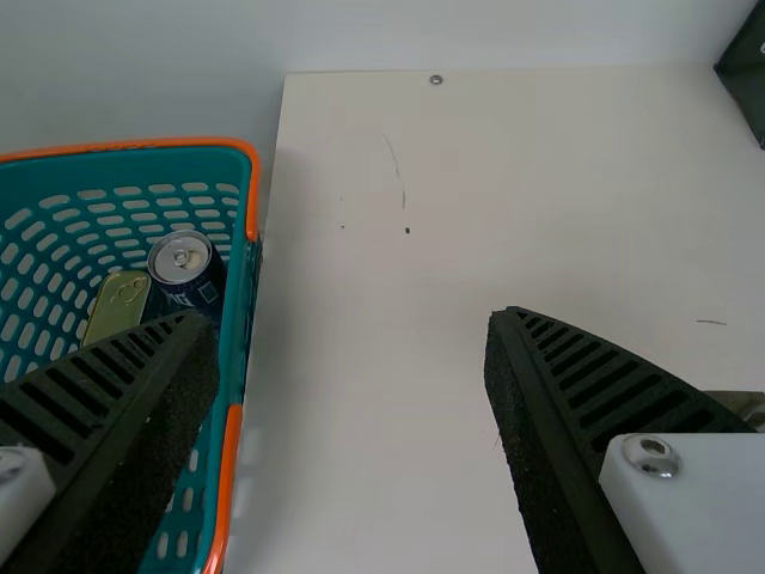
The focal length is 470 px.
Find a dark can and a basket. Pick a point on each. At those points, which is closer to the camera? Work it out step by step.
Dark can: pixel (187, 266), depth ~ 39.1 cm
Basket: pixel (86, 209), depth ~ 46.9 cm
Comparison: 39.1 < 46.9
Closer to the camera: dark can
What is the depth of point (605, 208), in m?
0.427
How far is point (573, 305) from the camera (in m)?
0.380
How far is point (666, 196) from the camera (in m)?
0.433
